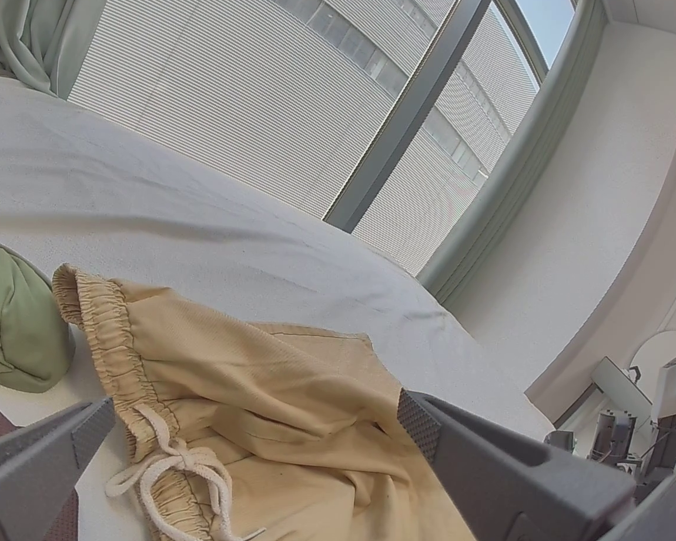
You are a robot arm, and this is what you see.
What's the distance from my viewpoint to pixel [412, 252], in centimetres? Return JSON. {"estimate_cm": 187}
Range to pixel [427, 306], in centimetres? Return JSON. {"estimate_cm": 116}
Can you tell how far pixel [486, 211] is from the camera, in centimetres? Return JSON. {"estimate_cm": 182}
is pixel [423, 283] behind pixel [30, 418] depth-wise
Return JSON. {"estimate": true}
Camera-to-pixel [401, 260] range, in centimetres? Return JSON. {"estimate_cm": 185}
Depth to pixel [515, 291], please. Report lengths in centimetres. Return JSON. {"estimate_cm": 192}
